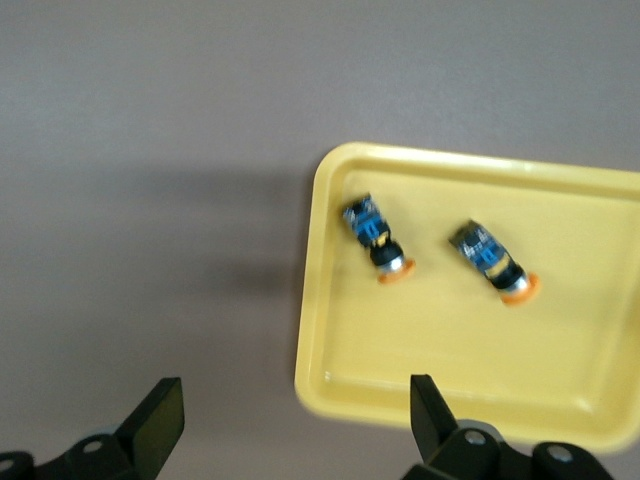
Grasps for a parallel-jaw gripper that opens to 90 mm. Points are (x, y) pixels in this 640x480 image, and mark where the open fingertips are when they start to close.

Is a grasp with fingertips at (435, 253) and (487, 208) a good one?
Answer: Yes

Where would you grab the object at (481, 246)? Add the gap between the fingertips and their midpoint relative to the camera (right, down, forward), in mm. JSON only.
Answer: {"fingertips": [[469, 279], [510, 239]], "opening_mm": 51, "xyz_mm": [153, 17, 353]}

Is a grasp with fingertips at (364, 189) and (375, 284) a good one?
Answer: Yes

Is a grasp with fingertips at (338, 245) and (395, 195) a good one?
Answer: Yes

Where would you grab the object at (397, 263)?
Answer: [[353, 252], [401, 221]]

